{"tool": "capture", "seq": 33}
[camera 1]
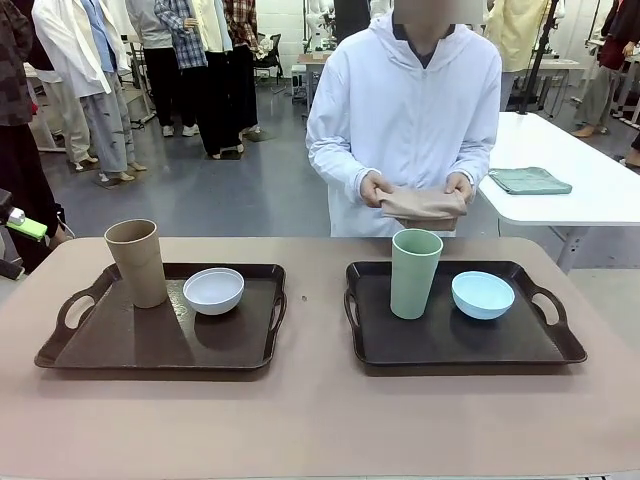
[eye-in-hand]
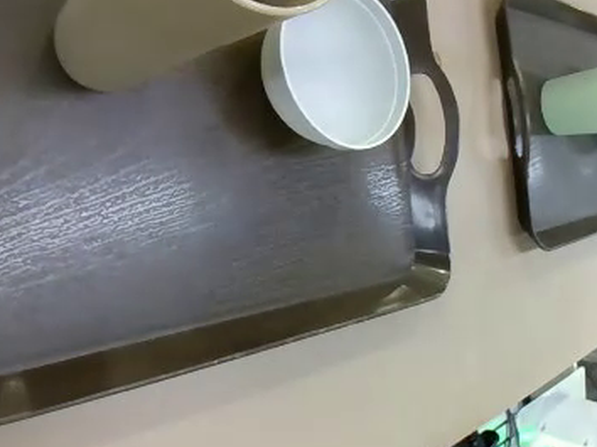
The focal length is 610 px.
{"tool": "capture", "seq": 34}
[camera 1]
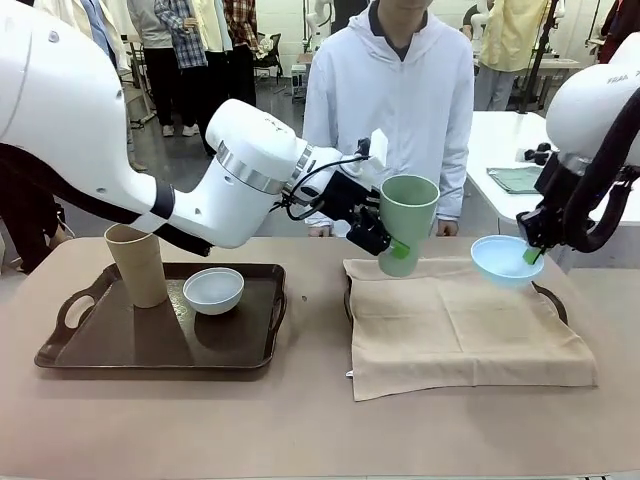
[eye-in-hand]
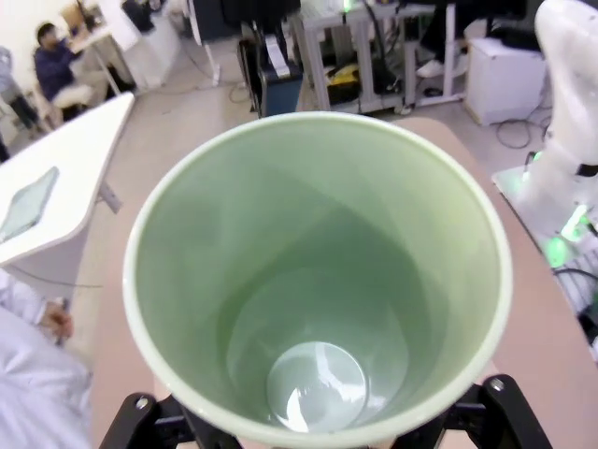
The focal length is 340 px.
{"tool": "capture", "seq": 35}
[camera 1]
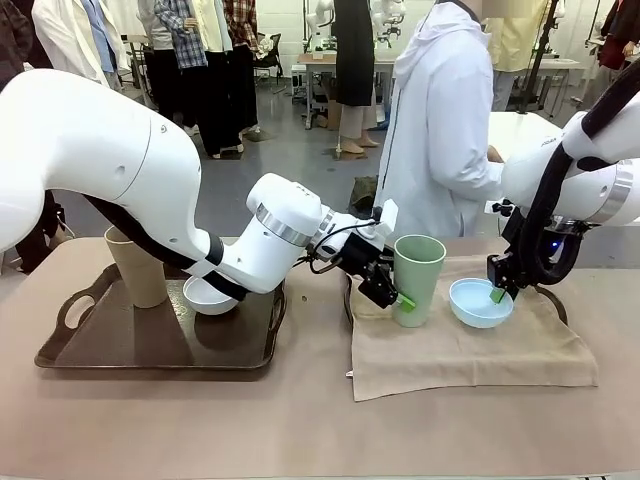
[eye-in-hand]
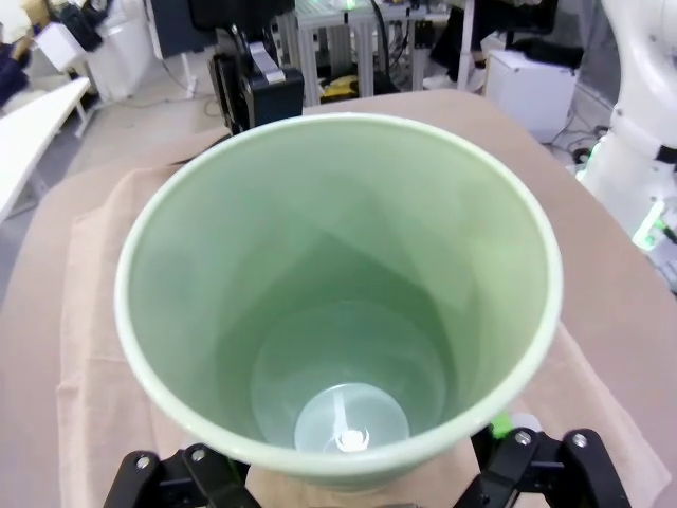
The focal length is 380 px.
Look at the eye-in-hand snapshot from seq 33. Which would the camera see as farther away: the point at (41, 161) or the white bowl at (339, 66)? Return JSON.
{"result": "white bowl at (339, 66)"}
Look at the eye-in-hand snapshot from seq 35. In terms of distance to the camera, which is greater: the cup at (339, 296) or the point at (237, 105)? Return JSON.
{"result": "point at (237, 105)"}
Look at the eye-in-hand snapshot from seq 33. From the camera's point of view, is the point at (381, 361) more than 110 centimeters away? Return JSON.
{"result": false}
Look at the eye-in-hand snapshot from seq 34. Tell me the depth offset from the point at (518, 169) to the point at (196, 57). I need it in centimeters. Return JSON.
{"result_cm": 282.1}
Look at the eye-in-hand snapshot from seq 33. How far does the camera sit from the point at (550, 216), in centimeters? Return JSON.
{"result_cm": 64.8}
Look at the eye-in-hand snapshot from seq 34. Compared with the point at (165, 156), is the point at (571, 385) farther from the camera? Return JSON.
{"result": false}
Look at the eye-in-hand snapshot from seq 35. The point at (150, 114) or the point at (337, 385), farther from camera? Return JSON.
{"result": "point at (150, 114)"}
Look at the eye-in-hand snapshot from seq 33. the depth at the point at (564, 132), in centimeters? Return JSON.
{"result_cm": 63.6}
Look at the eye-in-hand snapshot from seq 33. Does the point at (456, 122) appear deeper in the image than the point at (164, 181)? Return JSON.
{"result": true}
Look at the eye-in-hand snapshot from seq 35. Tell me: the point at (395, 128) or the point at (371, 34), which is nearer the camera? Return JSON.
{"result": "point at (395, 128)"}
